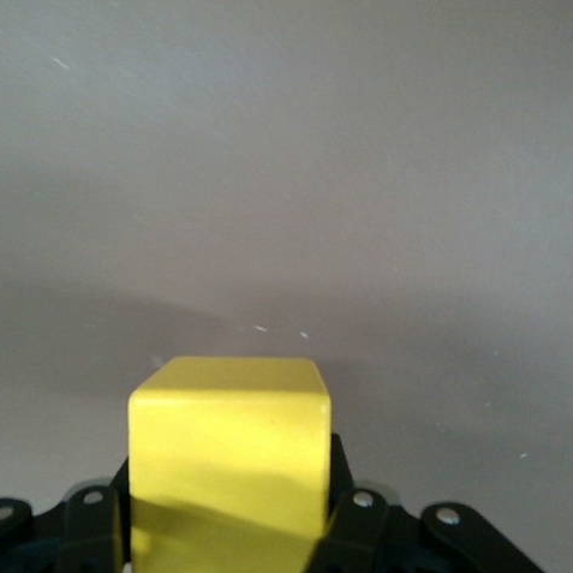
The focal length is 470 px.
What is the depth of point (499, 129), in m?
0.205
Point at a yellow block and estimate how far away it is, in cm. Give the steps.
Pixel: (230, 433)
Endpoints: (130, 466), (328, 466)
Apparent size = 328 - 130 = 198 px
Actual size ≈ 5.0 cm
Depth = focal length · actual size / apparent size = 470 · 5.0 / 198 = 11.9 cm
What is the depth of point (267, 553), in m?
0.118
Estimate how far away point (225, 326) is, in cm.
22.6
